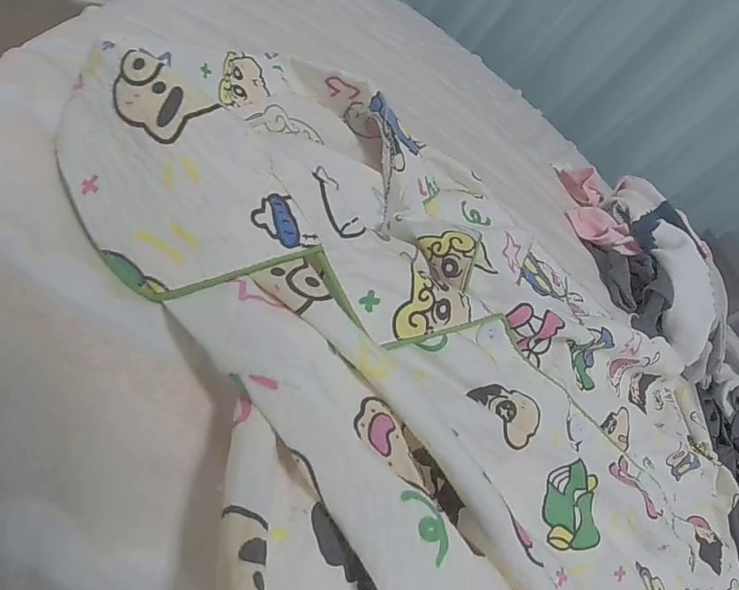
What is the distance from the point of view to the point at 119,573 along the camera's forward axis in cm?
7.7

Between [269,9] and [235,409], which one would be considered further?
[269,9]

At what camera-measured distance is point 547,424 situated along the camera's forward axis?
23.1 centimetres

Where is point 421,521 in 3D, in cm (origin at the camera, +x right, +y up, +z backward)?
(1.6, -5.9, -11.5)

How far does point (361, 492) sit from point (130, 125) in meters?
0.140

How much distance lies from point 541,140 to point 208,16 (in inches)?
27.14

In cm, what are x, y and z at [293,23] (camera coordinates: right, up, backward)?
(-6.3, 28.3, -45.6)

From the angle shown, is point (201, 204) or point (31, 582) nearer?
point (31, 582)

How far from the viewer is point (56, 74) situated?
0.635ft

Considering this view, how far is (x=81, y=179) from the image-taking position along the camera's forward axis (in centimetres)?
14.4

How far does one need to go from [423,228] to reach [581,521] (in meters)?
0.166

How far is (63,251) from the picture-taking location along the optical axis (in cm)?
12.7

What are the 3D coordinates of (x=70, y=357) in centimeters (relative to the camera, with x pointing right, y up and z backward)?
(-8.0, -1.4, -10.6)

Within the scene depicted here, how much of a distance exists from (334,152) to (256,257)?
0.130m

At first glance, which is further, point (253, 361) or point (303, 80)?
point (303, 80)

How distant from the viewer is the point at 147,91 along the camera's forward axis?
0.143 m

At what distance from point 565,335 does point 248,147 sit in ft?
0.628

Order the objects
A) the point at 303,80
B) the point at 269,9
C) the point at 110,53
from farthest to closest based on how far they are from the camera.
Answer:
1. the point at 269,9
2. the point at 303,80
3. the point at 110,53

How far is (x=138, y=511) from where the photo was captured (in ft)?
0.296

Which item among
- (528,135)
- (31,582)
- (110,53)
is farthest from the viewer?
(528,135)

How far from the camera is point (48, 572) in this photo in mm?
69

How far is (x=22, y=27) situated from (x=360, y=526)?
1434 millimetres

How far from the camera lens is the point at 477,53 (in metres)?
1.406
